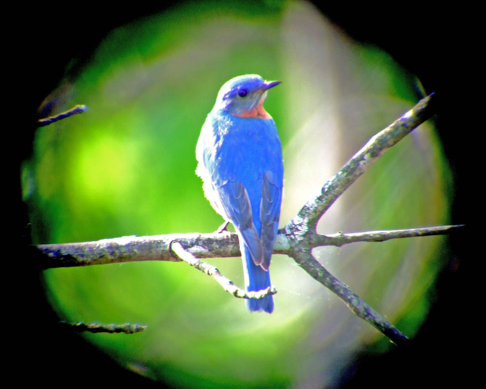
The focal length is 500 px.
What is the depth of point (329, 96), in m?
0.331
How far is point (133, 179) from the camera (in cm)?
33.9
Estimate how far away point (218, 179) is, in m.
0.358
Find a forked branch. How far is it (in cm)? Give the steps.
Location: (285, 240)
Edge pixels: (40, 266), (463, 226)
Span in pixels = sqrt((463 - 40)^2 + (266 - 226)^2) = 425 px
Actual span: about 26.5 cm
Distance = focal length * actual span / span in pixels = 500 * 26.5 / 425 = 31.2 cm
